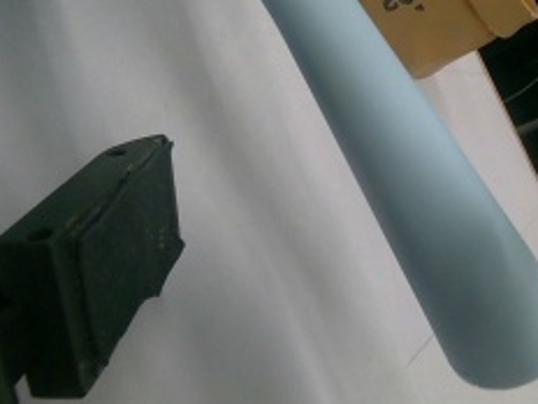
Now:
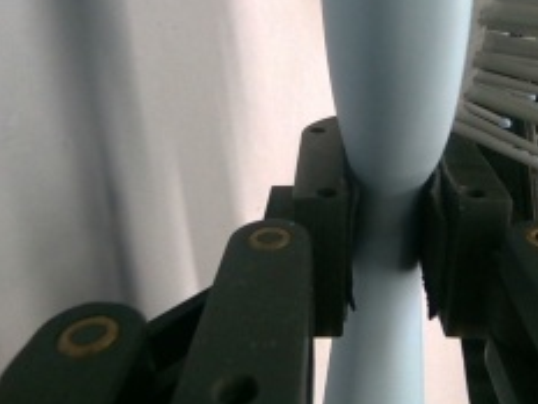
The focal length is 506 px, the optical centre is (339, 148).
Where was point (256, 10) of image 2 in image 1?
[327, 172]
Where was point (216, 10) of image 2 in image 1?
[291, 189]
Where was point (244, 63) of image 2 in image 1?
[328, 225]
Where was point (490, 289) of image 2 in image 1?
on the gripper
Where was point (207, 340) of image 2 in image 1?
on the gripper
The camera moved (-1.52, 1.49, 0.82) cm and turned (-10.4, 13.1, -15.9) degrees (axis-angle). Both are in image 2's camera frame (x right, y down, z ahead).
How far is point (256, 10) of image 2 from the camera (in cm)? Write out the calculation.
In image 1: (327, 172)
Lens distortion: small
With the camera's turn undone = (327, 172) rotated by (10.4, -13.1, 15.9) degrees = (216, 59)
Disparity in y = 59 - 10 = 49 px
Pixels from centre = 59 - 148 = -89 px
Depth = (focal length * move down - pixels from centre * move ahead) / disparity = (506 * 1.49 - (-89) * 0.82) / 49 = (753.94 - (-72.98)) / 49 = 826.92 / 49 = 16.9 cm
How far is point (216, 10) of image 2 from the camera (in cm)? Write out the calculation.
In image 1: (291, 189)
Lens distortion: small
With the camera's turn undone = (291, 189) rotated by (10.4, -13.1, 15.9) degrees = (173, 65)
Disparity in y = 65 - 10 = 55 px
Pixels from centre = 65 - 148 = -83 px
Depth = (focal length * move down - pixels from centre * move ahead) / disparity = (506 * 1.49 - (-83) * 0.82) / 55 = (753.94 - (-68.06)) / 55 = 822 / 55 = 14.9 cm
